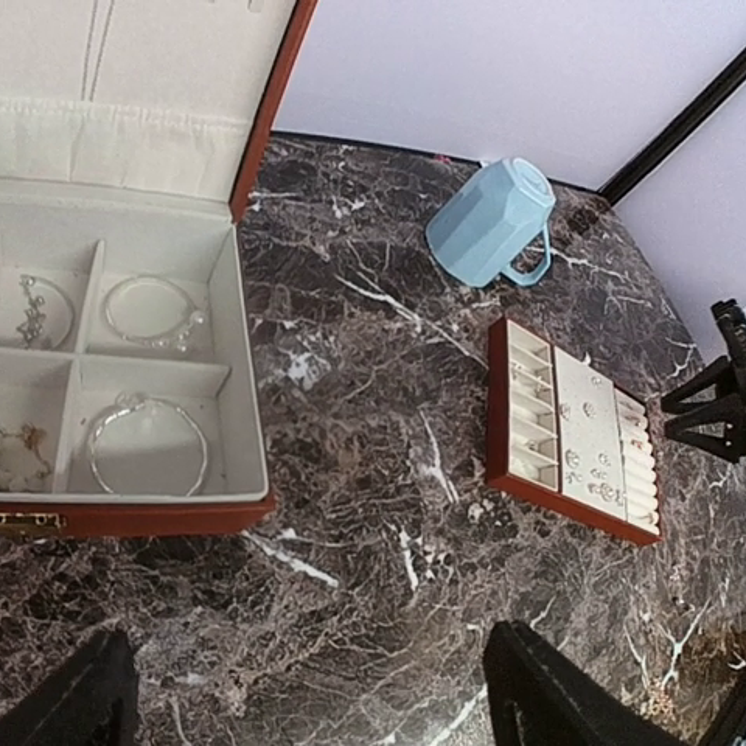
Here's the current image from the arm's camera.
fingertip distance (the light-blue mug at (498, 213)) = 0.406 m.
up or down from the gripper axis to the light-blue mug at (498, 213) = Up.
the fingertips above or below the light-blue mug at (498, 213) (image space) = Below.
